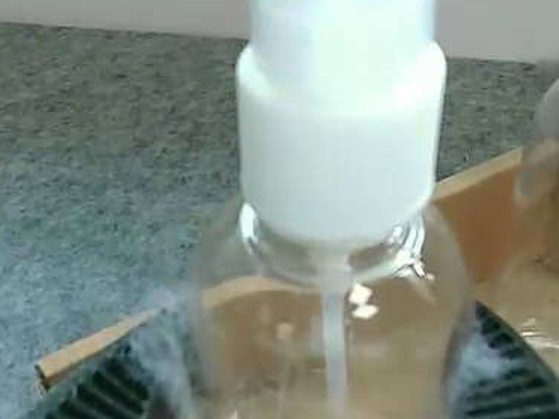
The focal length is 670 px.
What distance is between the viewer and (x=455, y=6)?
30.1 cm

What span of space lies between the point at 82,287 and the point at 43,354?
0.094 feet

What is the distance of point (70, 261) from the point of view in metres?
0.233

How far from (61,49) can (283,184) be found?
308 mm

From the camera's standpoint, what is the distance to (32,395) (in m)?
0.189

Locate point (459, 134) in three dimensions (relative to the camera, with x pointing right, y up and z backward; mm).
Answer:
(73, 30, -280)

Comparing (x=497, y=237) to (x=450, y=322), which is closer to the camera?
(x=450, y=322)

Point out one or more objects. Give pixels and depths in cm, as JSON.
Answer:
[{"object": "capped bottle", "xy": [336, 294], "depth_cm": 10.1}]

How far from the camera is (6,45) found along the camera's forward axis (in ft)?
1.214

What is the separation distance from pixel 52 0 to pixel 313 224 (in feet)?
1.038

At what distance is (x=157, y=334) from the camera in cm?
11.3

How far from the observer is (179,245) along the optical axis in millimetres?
236

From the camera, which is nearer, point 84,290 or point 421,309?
point 421,309

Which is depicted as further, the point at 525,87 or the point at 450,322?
the point at 525,87

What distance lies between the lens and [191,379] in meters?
0.114

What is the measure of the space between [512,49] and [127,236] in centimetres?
18.7

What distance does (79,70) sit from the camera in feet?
1.118

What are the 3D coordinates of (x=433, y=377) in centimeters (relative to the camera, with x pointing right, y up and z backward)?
(2.4, -2.7, -10.8)
